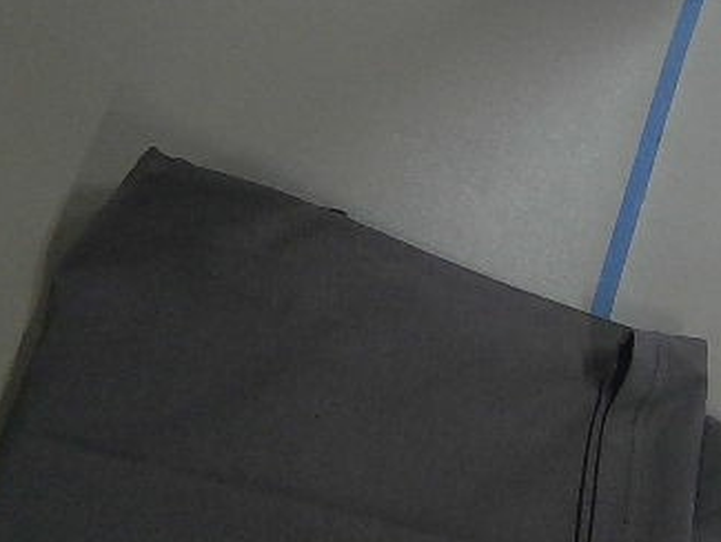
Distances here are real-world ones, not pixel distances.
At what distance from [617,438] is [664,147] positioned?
0.14 m

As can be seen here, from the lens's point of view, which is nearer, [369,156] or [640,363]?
[369,156]

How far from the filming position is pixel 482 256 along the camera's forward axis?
16.65 inches

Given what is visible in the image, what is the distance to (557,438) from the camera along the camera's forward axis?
16.55 inches

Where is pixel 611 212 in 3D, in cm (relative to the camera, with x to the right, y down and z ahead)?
(11.2, -2.6, 45.1)

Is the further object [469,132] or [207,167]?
[469,132]

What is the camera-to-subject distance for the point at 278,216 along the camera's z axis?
15.52 inches

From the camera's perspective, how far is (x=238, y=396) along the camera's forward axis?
0.38m

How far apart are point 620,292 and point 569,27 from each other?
123 mm

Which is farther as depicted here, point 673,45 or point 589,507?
point 673,45

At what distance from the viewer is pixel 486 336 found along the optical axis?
1.368 feet

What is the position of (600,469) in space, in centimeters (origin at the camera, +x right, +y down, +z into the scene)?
(10.0, 8.3, 42.5)

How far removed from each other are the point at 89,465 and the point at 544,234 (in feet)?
0.66

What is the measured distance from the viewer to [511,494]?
408 mm

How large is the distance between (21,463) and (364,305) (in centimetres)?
13.1

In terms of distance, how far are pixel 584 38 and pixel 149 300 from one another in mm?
229

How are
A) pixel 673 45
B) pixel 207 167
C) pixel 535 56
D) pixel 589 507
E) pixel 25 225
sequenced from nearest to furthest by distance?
1. pixel 25 225
2. pixel 207 167
3. pixel 589 507
4. pixel 535 56
5. pixel 673 45

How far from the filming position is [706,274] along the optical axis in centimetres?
46.4

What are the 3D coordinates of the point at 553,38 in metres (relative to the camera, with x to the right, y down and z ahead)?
(0.087, -0.104, 0.456)

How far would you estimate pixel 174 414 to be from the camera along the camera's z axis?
0.37 meters

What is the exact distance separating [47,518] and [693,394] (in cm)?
26.8

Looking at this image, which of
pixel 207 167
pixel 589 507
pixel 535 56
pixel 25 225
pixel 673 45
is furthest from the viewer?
pixel 673 45

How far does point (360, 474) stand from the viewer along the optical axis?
0.39 meters
